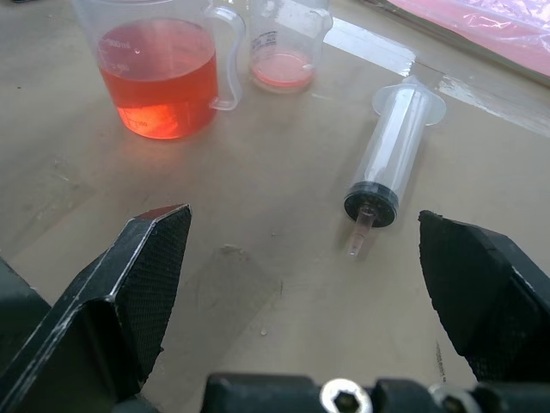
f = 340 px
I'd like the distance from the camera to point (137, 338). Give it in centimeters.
6.6
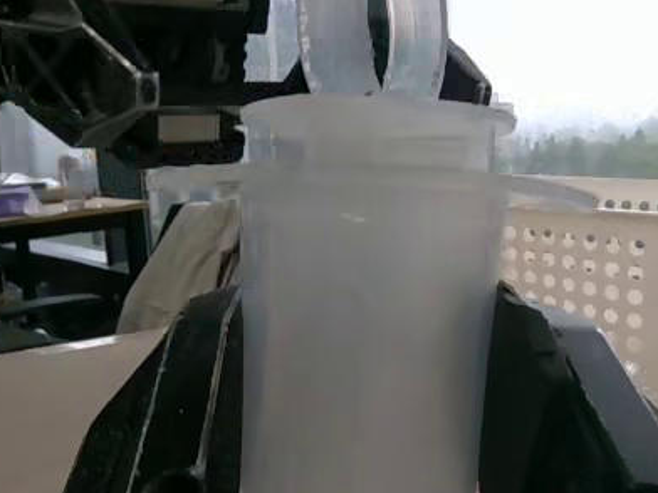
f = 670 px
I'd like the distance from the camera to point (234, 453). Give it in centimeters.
7.7
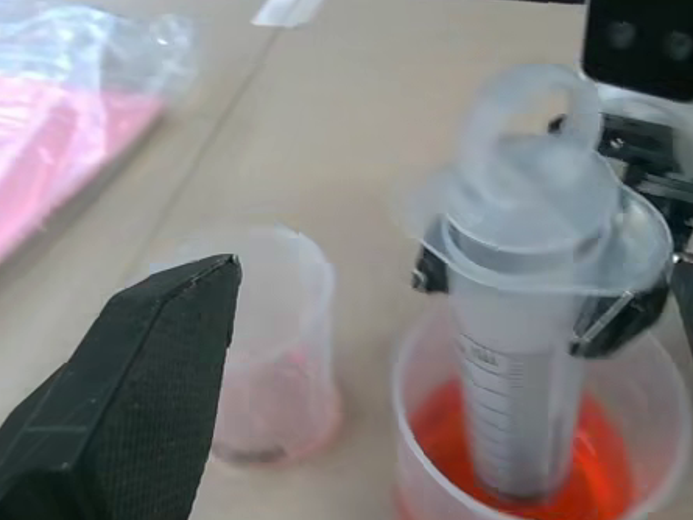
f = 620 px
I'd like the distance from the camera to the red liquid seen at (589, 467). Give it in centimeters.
22.9
